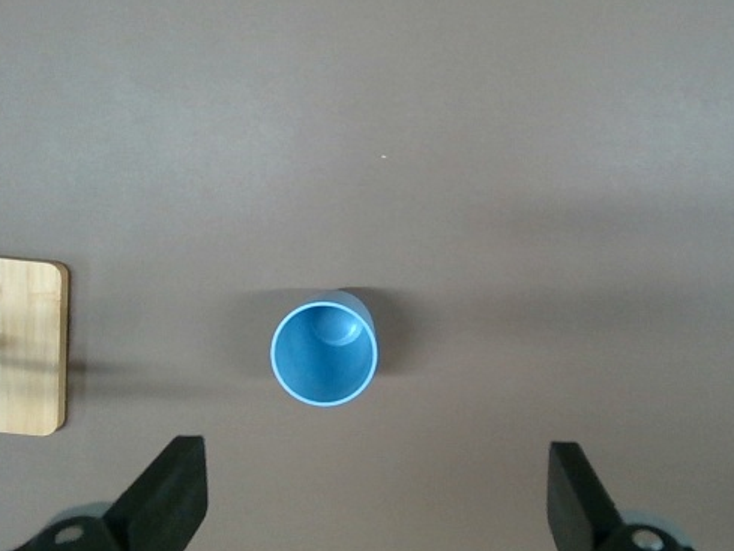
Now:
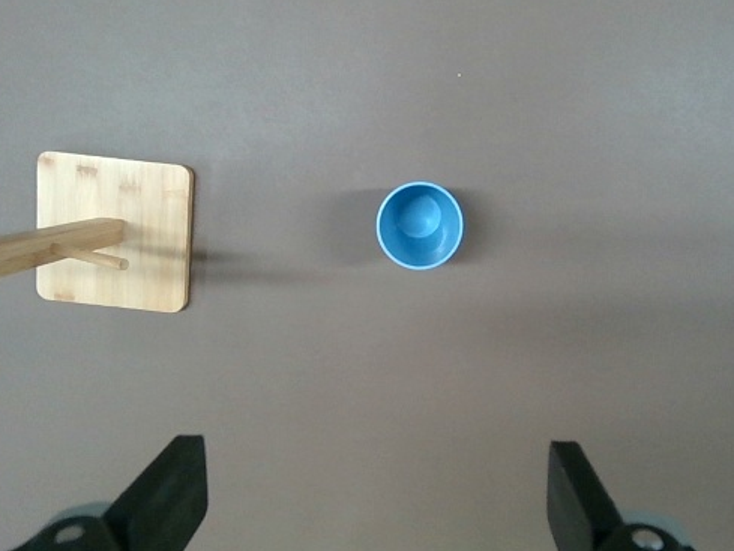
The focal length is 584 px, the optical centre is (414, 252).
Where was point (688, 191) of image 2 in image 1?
[654, 288]
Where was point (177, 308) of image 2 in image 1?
[50, 430]
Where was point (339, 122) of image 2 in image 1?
[242, 211]
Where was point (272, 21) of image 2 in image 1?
[159, 92]
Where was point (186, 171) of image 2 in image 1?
[58, 270]
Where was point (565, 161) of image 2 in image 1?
[510, 255]
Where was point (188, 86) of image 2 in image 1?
[59, 168]
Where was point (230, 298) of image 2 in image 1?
[115, 416]
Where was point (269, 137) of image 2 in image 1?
[158, 228]
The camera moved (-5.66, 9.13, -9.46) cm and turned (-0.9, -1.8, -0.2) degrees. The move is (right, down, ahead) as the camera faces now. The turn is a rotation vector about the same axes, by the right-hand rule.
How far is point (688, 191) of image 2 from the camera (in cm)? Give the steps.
Match in image 1: (654, 288)
Lens distortion: small
With the camera's turn undone = (654, 288) rotated by (0.9, 1.8, 0.2) degrees = (675, 280)
Parallax in y = 280 - 191 = 89 px
Pixels from centre = 280 - 252 = 28 px
Depth = (focal length * move down - pixels from centre * move ahead) / parallax = (584 * 9.13 - 28 * (-9.46)) / 89 = (5331.92 - (-264.88)) / 89 = 5596.8 / 89 = 62.9 cm
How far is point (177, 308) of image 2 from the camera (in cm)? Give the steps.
Match in image 1: (50, 430)
Lens distortion: small
With the camera's turn undone = (50, 430) rotated by (0.9, 1.8, 0.2) degrees = (76, 416)
Parallax in y = 416 - 308 = 108 px
Pixels from centre = 416 - 252 = 164 px
Depth = (focal length * move down - pixels from centre * move ahead) / parallax = (584 * 9.13 - 164 * (-9.46)) / 108 = (5331.92 - (-1551.44)) / 108 = 6883.36 / 108 = 63.7 cm
